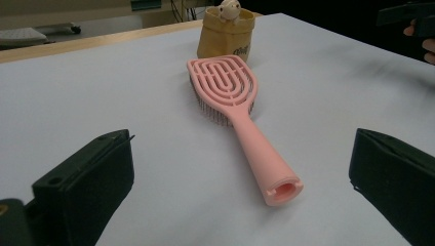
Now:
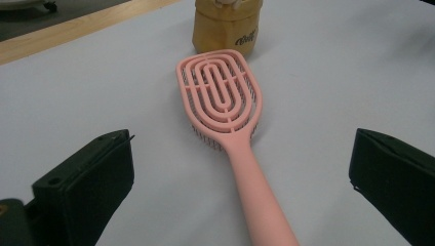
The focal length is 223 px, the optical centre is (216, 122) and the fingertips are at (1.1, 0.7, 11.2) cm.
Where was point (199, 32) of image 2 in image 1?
[204, 43]
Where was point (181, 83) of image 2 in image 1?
[192, 72]
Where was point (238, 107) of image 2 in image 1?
[238, 89]
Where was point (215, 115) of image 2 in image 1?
[220, 93]
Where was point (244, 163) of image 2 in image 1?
[246, 125]
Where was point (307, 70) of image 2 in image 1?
[291, 79]
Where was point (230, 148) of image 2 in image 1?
[232, 116]
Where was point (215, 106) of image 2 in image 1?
[220, 87]
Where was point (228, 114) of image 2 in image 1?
[230, 93]
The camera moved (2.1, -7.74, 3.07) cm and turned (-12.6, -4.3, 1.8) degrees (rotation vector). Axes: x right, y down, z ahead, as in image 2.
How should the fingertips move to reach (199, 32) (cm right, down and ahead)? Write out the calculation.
Same point in image 1: (204, 43)
Lens distortion: small
Corrected for the turn = (204, 43) rotated by (12.6, 4.3, -1.8) degrees = (217, -18)
Disparity in y = -18 - 32 = -50 px
Pixels from centre = -18 - 122 = -140 px
Depth = (focal length * move down - pixels from centre * move ahead) / disparity = (223 * (-7.74) - (-140) * 3.07) / (-50) = (-1726.02 - (-429.8)) / (-50) = -1296.22 / (-50) = 25.9 cm
Right of the camera = (x - centre x) * depth / focal length = (199 - 216) * 25.9 / 223 = -2.0 cm
Down from the camera = (y - centre y) * depth / focal length = (32 - 122) * 25.9 / 223 = -10.5 cm
From the fingertips = (right, down, depth) - fingertips = (-2.0, -10.5, 25.9) - (1.1, 0.7, 11.2) = (-3.1, -11.2, 14.7) cm
Between the fingers? no
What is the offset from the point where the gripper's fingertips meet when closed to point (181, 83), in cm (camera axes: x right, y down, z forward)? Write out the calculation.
Same point in image 1: (192, 72)
Lens distortion: small
Corrected for the turn = (192, 72) rotated by (12.6, 4.3, -1.8) degrees = (205, 18)
Disparity in y = 18 - 83 = -65 px
Pixels from centre = 18 - 122 = -104 px
Depth = (focal length * move down - pixels from centre * move ahead) / disparity = (223 * (-7.74) - (-104) * 3.07) / (-65) = (-1726.02 - (-319.28)) / (-65) = -1406.74 / (-65) = 21.6 cm
Right of the camera = (x - centre x) * depth / focal length = (181 - 216) * 21.6 / 223 = -3.4 cm
Down from the camera = (y - centre y) * depth / focal length = (83 - 122) * 21.6 / 223 = -3.8 cm
From the fingertips = (right, down, depth) - fingertips = (-3.4, -3.8, 21.6) - (1.1, 0.7, 11.2) = (-4.5, -4.5, 10.4) cm
Between the fingers? no
